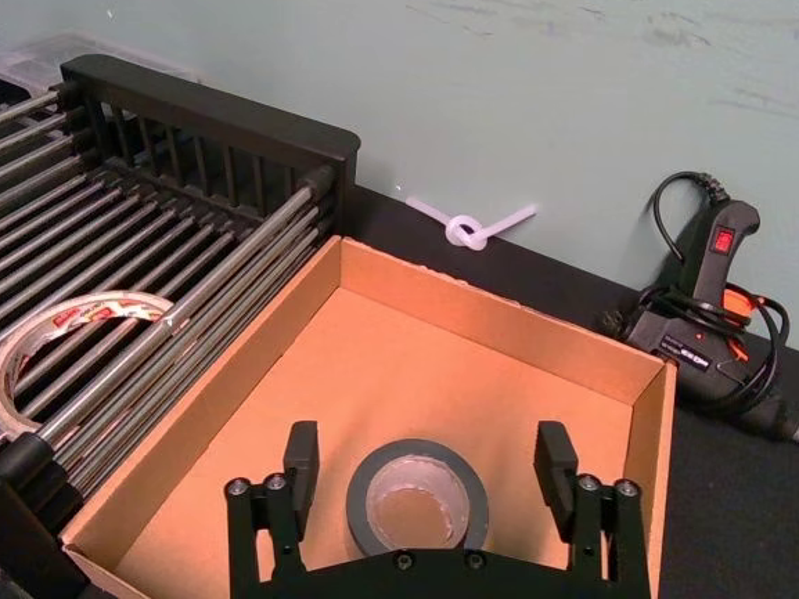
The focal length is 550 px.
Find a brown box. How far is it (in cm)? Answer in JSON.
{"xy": [375, 346], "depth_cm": 31.4}
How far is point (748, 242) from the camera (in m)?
0.32
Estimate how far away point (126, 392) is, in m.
0.21
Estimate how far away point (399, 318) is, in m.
0.33
